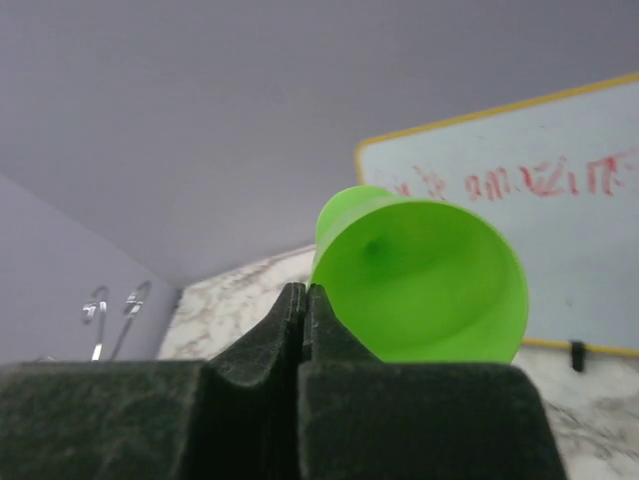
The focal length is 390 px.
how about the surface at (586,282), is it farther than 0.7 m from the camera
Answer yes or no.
No

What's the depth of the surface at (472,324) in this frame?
About 0.179 m

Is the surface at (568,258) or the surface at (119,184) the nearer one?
The surface at (568,258)

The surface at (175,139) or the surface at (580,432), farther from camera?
The surface at (175,139)

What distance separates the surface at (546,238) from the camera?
About 0.427 m

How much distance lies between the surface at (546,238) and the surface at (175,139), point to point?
About 0.597 m

